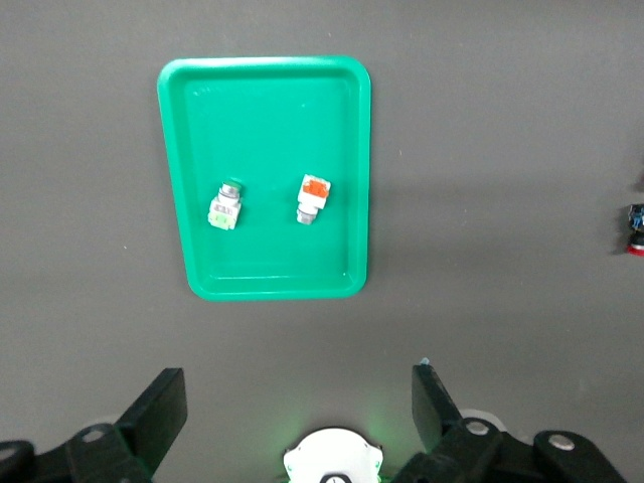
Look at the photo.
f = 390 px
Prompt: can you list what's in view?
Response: green tray, two small white pieces, small dark object at the right edge, black gripper fingers

Prompt: Please determine whether the surface at (x=143, y=432) is closer to the camera than the surface at (x=276, y=102). Answer yes or no.
Response: yes

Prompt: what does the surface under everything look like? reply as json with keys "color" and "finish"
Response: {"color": "gray", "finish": "plain and mostly smooth"}

Prompt: Please report the distance between the lens and the surface at (x=468, y=69). A rough figure will do.
Response: 50 centimetres

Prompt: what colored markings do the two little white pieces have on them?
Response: one has an orange patch and the other has a light green patch.

